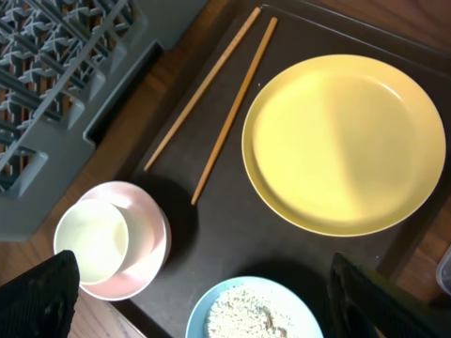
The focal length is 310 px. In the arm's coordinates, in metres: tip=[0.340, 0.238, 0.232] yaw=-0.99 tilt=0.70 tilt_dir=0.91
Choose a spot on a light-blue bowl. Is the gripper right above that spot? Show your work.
Light-blue bowl: at (299, 311)
Where the gripper would land: (259, 251)
Gap right in the picture ~ 0.036 m
Gap up in the picture ~ -0.051 m
Picture right, in the arm's axes = (cos(yaw), sin(yaw)) = (cos(-0.99), sin(-0.99)) = (0.549, -0.836)
Picture up, in the arm's axes = (-sin(yaw), cos(yaw)) = (0.836, 0.549)
Move = gap right * picture right + gap up * picture up = 0.036 * (0.549, -0.836) + (-0.051) * (0.836, 0.549) = (-0.023, -0.058) m
Target = tip + move = (0.340, 0.238) + (-0.023, -0.058) = (0.317, 0.180) m
Length of the move = sqrt((-0.023)**2 + (-0.058)**2) = 0.062 m
Lined up (within 0.02 m)? 0.062 >= 0.02, so no
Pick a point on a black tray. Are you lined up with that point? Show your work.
Black tray: at (234, 239)
Where the gripper would land: (259, 251)
Gap right in the picture ~ -0.026 m
Gap up in the picture ~ 0.011 m
Picture right, in the arm's axes = (cos(yaw), sin(yaw)) = (cos(-0.99), sin(-0.99)) = (0.549, -0.836)
Picture up, in the arm's axes = (-sin(yaw), cos(yaw)) = (0.836, 0.549)
Move = gap right * picture right + gap up * picture up = -0.026 * (0.549, -0.836) + 0.011 * (0.836, 0.549) = (-0.005, 0.028) m
Target = tip + move = (0.340, 0.238) + (-0.005, 0.028) = (0.335, 0.266) m
Length of the move = sqrt((-0.005)**2 + 0.028**2) = 0.028 m
Lined up (within 0.02 m)? 0.028 >= 0.02, so no
